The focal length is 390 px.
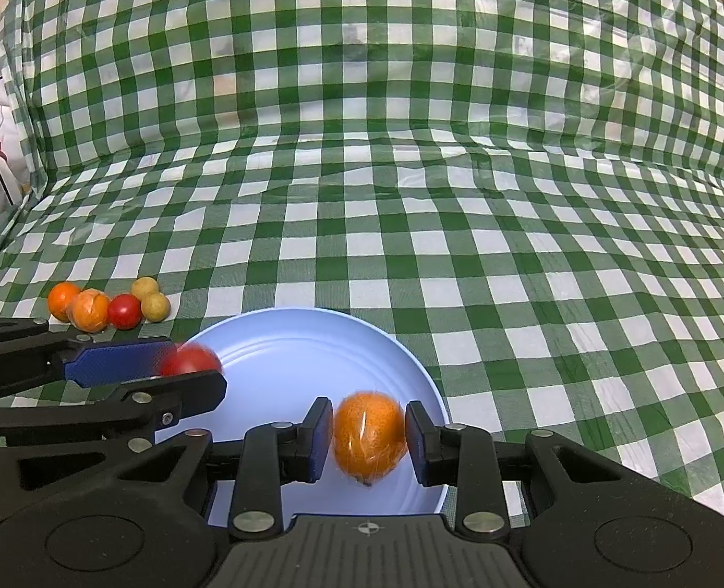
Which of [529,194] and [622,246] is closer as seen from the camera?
[622,246]

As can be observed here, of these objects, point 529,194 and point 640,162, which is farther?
point 640,162

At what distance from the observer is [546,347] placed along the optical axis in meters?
0.285

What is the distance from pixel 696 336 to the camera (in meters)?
0.287

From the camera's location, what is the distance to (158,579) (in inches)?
1.47

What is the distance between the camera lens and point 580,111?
500mm

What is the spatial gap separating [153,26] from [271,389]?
52.3 centimetres

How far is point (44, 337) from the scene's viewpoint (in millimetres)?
119

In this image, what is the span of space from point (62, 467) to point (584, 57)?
2.300 ft

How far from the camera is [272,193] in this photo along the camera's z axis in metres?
0.412

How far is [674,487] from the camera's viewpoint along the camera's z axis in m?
0.188

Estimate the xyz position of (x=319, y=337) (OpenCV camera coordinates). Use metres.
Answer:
(-0.030, 0.031, 0.277)

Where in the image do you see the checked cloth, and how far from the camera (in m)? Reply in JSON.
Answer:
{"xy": [529, 280], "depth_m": 0.335}

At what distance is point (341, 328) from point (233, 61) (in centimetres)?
42.9

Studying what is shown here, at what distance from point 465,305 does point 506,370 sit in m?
0.069

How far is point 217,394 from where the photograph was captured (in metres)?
0.154

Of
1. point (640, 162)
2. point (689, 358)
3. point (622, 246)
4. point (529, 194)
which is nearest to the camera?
point (689, 358)

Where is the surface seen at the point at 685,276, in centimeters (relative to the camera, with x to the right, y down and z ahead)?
(38.8, -2.8, 35.0)

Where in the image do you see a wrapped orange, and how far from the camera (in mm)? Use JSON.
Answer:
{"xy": [371, 440], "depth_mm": 126}
